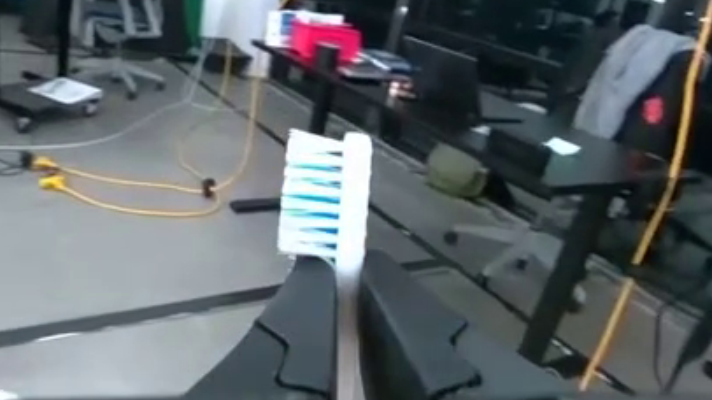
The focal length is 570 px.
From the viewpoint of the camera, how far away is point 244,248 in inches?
91.21

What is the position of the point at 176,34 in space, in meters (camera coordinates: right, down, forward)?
(-1.504, -1.388, 4.586)

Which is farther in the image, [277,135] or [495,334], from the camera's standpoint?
[277,135]

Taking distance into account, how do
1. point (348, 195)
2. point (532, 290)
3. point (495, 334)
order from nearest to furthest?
1. point (348, 195)
2. point (495, 334)
3. point (532, 290)

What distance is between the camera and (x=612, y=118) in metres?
2.442

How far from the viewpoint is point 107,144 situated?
9.623ft

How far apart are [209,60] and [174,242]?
2.922 metres

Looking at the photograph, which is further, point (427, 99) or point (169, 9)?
point (169, 9)

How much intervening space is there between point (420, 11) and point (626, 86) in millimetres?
1849

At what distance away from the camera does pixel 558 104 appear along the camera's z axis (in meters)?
2.704

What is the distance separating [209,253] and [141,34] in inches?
84.90

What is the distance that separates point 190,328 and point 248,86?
10.542ft

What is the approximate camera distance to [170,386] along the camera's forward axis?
60.28 inches

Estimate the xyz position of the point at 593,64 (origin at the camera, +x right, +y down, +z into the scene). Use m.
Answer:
(1.034, -0.599, 2.592)

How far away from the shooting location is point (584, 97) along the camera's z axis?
2589mm

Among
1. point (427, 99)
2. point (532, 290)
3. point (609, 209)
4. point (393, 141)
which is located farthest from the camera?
point (393, 141)

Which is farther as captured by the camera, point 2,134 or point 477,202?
point 477,202

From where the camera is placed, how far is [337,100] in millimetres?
4458

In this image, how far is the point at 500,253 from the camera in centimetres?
279.6

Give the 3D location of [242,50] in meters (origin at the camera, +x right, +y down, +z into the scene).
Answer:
(-1.021, -1.351, 5.007)

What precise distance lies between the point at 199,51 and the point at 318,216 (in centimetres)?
523.6

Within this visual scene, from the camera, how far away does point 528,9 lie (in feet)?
11.197

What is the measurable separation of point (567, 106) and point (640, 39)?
39.3 centimetres
